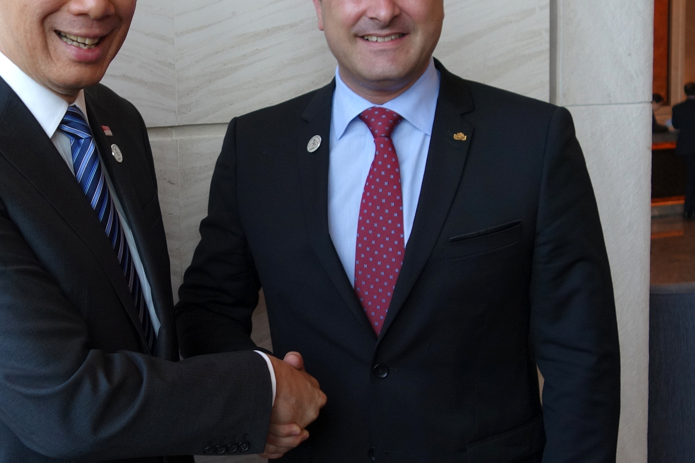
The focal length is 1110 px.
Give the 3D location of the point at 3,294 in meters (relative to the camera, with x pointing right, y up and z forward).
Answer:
(-0.45, -0.08, 1.43)

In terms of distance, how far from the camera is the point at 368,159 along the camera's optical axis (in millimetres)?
1964

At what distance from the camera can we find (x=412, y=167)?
6.37 feet

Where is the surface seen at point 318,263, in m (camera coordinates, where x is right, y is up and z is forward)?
(-0.05, -0.05, 1.88)

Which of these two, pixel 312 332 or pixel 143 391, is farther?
pixel 312 332

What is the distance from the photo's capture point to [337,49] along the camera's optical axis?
1889mm

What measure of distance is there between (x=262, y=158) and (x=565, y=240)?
0.56 m

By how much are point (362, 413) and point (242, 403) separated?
33 cm

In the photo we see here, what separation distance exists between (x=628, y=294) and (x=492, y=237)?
3.71 ft

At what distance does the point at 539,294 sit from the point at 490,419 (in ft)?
0.75

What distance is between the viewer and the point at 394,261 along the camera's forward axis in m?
1.88

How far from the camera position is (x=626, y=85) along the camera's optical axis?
2.77 meters

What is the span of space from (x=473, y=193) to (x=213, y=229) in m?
0.51

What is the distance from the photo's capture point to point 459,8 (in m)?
2.54

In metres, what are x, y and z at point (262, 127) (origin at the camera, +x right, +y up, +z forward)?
(-0.16, 0.19, 2.05)

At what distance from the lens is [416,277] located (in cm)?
181

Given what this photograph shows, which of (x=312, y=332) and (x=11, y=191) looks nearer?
(x=11, y=191)

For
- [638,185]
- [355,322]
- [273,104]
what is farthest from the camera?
[638,185]

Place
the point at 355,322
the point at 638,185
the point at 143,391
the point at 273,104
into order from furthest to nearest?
the point at 638,185, the point at 273,104, the point at 355,322, the point at 143,391

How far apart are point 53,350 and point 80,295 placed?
0.46ft

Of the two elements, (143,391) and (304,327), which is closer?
(143,391)

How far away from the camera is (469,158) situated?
188 centimetres

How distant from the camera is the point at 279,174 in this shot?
1.97m
